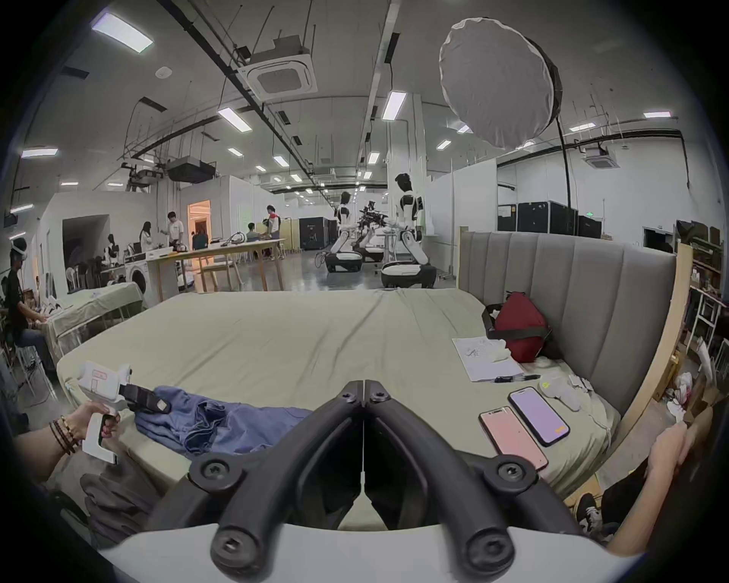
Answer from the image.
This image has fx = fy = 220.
What's the z-distance of the spot at pixel column 412, row 284 from the camera? -> 262 centimeters.
What's the z-distance of the spot at pixel column 333, row 108 from the camera? -> 524 centimeters.
What's the z-distance of the spot at pixel column 211, row 186 from the camera? -> 556 centimeters.
What's the z-distance of the spot at pixel column 415, row 145 from the camera? -> 518 centimeters.
What's the z-distance of the spot at pixel column 459, row 279 from the camera? -> 121 centimeters.
What's the z-distance of the spot at pixel column 488, row 166 from the camera? -> 216 centimeters.
From this vantage point, how far off is the spot at pixel column 496, row 174? -> 208 centimeters.
Measure the straight-line distance from the spot at pixel column 459, row 279 to the spot at pixel column 488, row 166. -> 207 centimeters.
